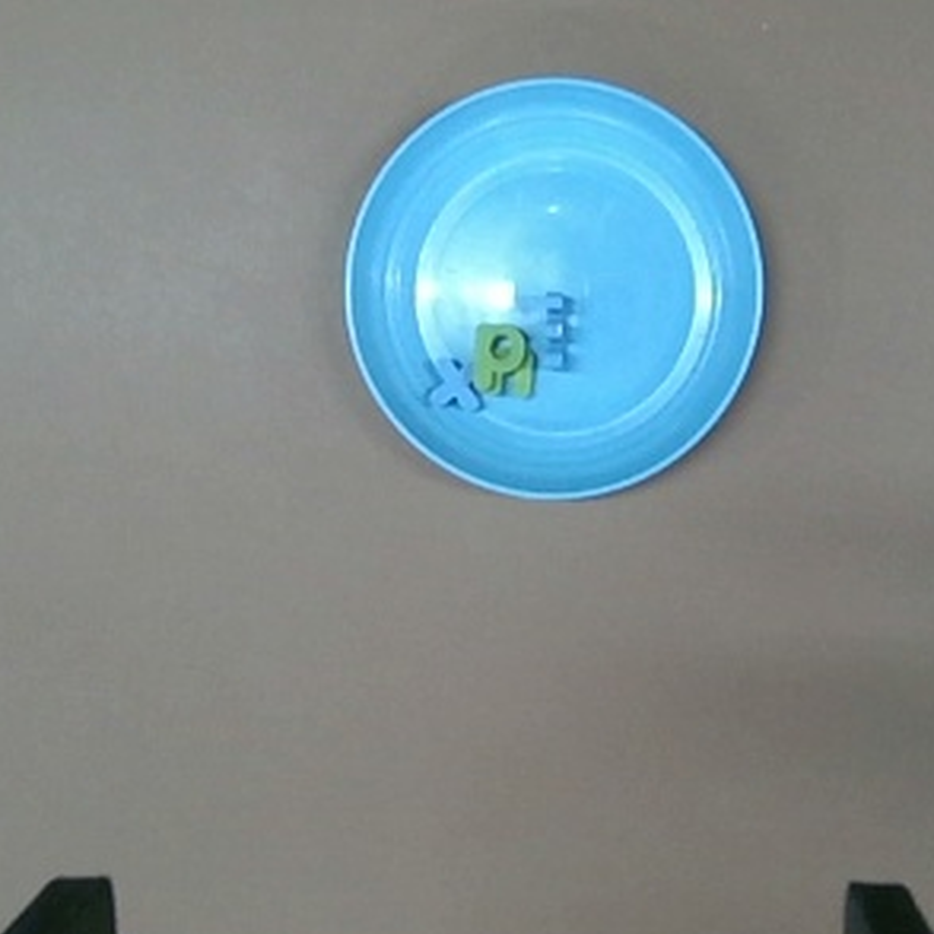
Operator: Find the true width of the blue plate. A rough figure will do.
Robot: About 0.20 meters.
Operator: Depth of the blue plate from the viewer? A rough figure will do.
Robot: About 0.60 meters.
